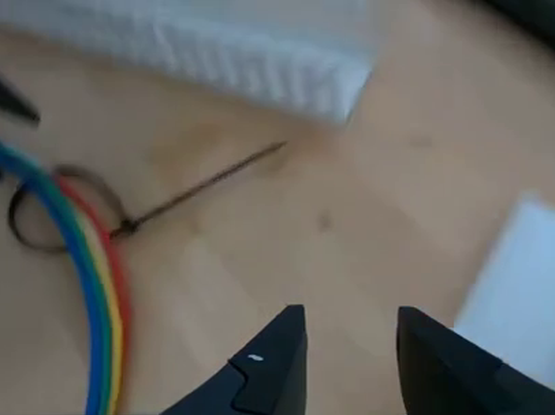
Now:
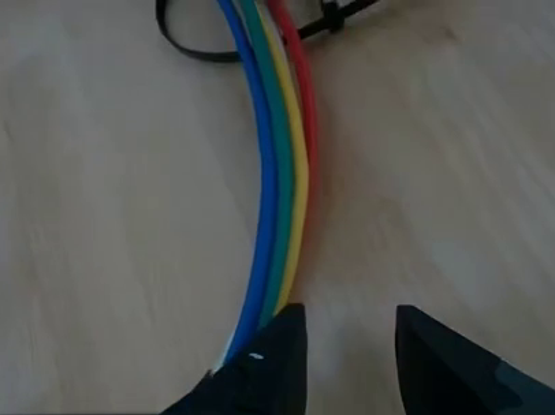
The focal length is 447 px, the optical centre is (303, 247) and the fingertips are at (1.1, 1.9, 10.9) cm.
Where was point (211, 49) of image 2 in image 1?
[48, 244]
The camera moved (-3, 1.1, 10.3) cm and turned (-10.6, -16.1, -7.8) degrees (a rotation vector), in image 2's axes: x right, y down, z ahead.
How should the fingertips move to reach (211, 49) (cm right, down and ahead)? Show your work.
Match in image 1: (48, 244)
Lens distortion: small
With the camera's turn undone = (48, 244) rotated by (10.6, 16.1, 7.8) degrees = (199, 141)
Shift in y = 141 - 49 = 92 px
Pixels from centre = 141 - 247 = -106 px
Depth = (focal length * move down - pixels from centre * move ahead) / shift = (447 * 1.1 - (-106) * 10.3) / 92 = (491.7 - (-1091.8)) / 92 = 1583.5 / 92 = 17.2 cm
Right of the camera = (x - centre x) * depth / focal length = (211 - 303) * 17.2 / 447 = -3.5 cm
Down from the camera = (y - centre y) * depth / focal length = (49 - 247) * 17.2 / 447 = -7.6 cm
Offset = (right, down, depth) - fingertips = (-3.5, -7.6, 17.2) - (1.1, 1.9, 10.9) = (-4.6, -9.5, 6.3) cm
Would the fingertips close on that exact spot? no
